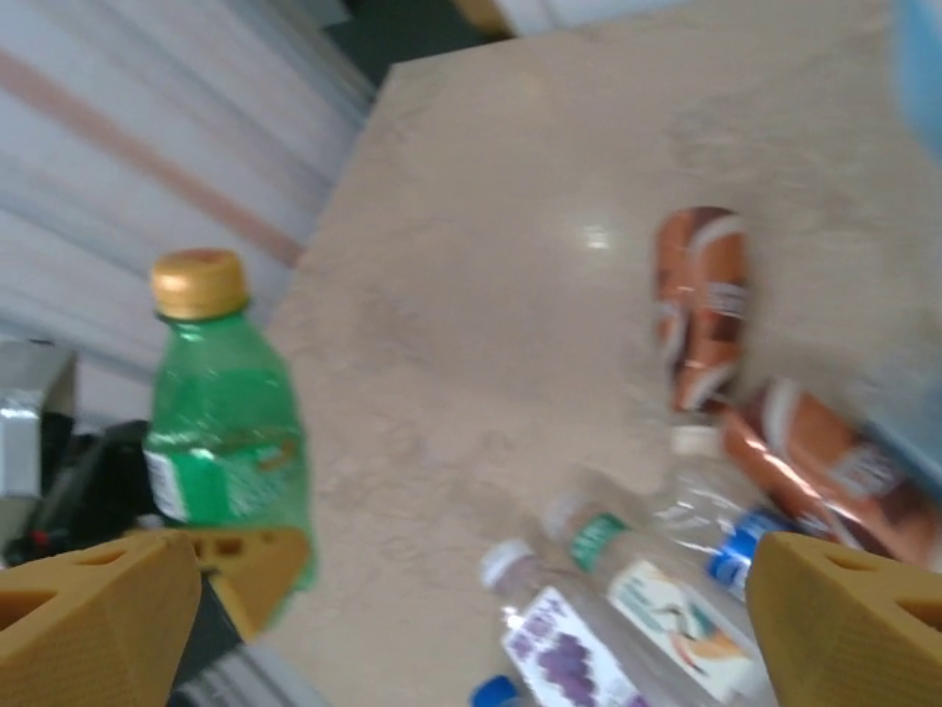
If this photo were mirrored horizontally, on which side of the yellow cap at (197, 283) would the gripper appear, right or left?
A) right B) left
-> B) left
In a NumPy image array indexed as img[row, col] with row 0 at the top, is the row index of the green bottle at (224, 445) smaller than that of the yellow cap at (197, 283)?
A) yes B) no
-> B) no
If this photo were mirrored side-to-side, on which side of centre would the yellow cap at (197, 283) be: right or left?
A) left B) right
-> B) right
If this photo were rotated 180 degrees, which would then sit nearer the bottom edge, the yellow cap at (197, 283) or the green bottle at (224, 445)?
A) the green bottle B) the yellow cap
-> B) the yellow cap
